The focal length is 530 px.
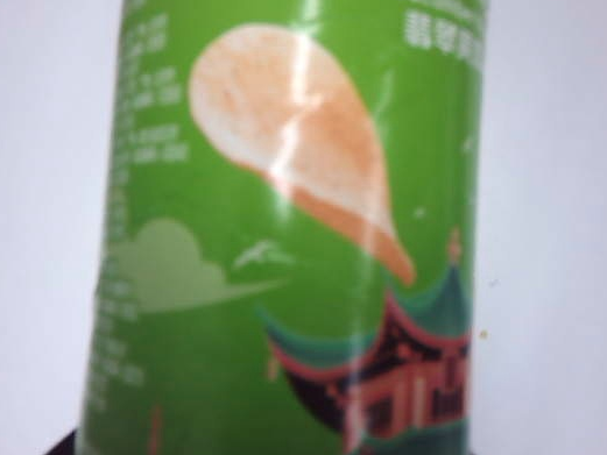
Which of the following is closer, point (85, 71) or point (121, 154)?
point (121, 154)

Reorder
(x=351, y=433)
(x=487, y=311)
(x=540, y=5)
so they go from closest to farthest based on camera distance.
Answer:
(x=351, y=433) → (x=487, y=311) → (x=540, y=5)

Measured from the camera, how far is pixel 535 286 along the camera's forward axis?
0.220 meters

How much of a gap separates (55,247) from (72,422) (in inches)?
3.00

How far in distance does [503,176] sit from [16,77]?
23.4 centimetres

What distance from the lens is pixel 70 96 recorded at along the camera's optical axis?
0.256 meters

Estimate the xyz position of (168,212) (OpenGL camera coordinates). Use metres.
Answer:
(-0.015, 0.002, -0.058)

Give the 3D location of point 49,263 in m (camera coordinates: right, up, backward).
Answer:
(-0.113, -0.016, -0.240)

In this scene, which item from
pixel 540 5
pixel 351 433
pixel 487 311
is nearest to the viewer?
pixel 351 433

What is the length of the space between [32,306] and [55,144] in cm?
7.5

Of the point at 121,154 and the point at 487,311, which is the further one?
the point at 487,311

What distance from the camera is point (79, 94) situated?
0.256 metres

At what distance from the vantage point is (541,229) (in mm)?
224

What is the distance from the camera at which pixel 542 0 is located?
0.245 metres

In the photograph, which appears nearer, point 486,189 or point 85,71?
point 486,189

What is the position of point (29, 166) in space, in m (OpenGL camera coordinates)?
(-0.127, 0.028, -0.250)

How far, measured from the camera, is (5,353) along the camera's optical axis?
233 mm

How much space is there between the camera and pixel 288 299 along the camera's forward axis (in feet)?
0.177

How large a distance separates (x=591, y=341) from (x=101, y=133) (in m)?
0.233

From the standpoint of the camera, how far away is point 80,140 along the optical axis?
0.824ft

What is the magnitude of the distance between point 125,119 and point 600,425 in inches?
8.60

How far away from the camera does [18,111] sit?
0.842 ft

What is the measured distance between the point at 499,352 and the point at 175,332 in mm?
190
